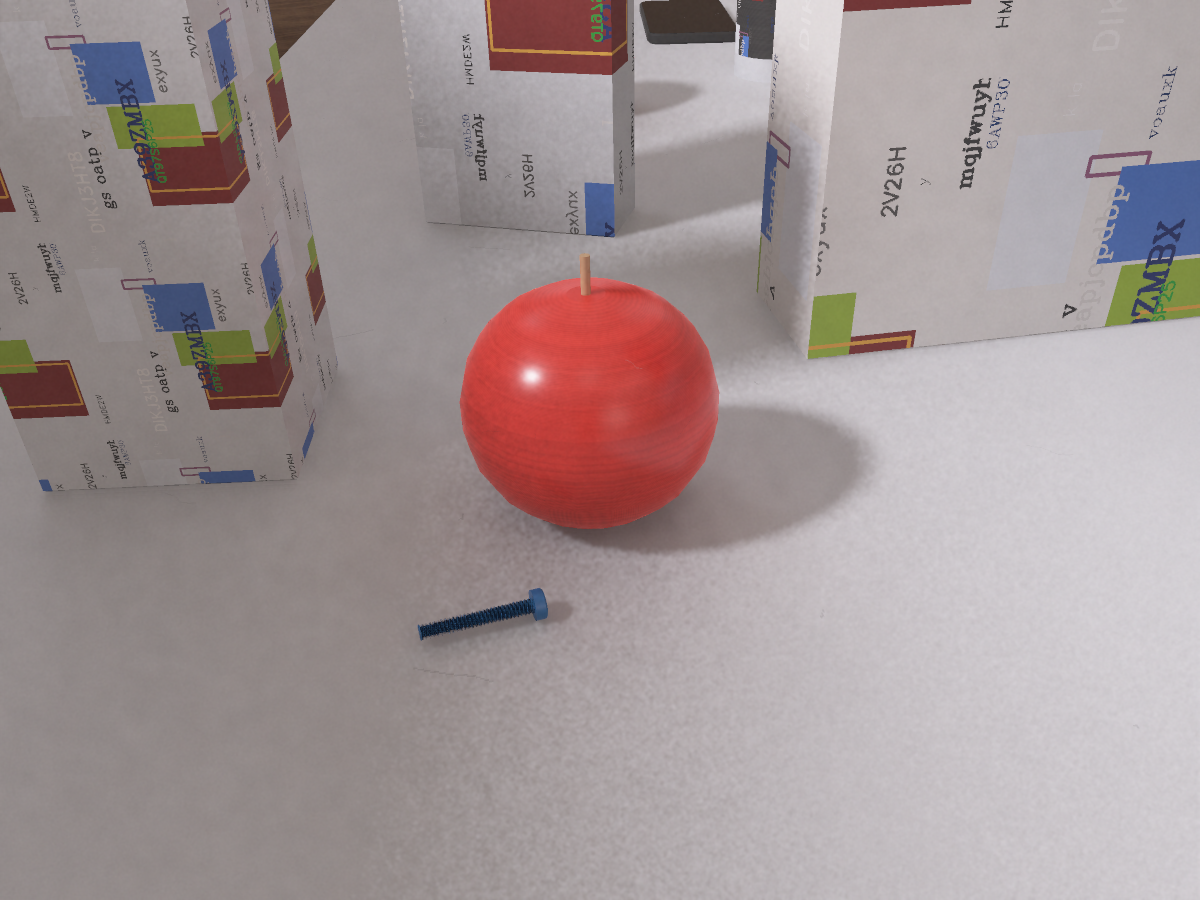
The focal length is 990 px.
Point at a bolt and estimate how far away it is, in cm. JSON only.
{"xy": [489, 615], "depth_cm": 23.6}
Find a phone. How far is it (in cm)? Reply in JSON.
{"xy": [686, 22], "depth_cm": 82.3}
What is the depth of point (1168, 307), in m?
0.362
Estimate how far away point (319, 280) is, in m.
0.330
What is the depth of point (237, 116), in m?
0.253
